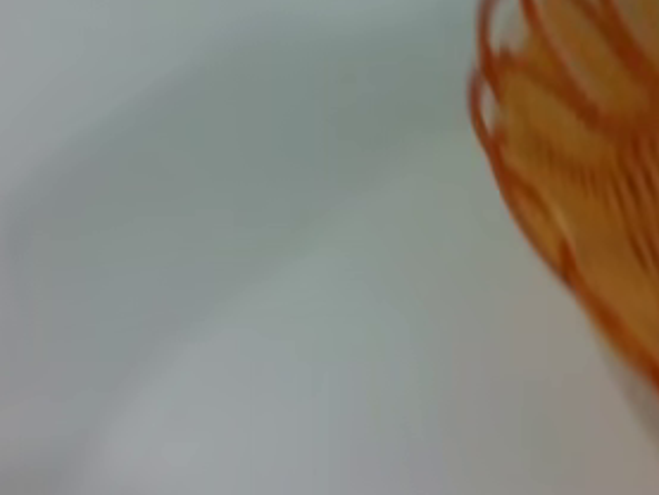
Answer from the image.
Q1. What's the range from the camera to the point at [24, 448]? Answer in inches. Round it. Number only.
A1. 14

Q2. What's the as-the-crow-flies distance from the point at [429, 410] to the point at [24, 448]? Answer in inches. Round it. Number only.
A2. 4

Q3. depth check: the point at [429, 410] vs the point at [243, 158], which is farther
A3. point at [243, 158]

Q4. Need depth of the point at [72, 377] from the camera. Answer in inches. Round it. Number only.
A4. 14

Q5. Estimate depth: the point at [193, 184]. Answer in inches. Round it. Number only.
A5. 16

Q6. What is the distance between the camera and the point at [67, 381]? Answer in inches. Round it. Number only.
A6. 14

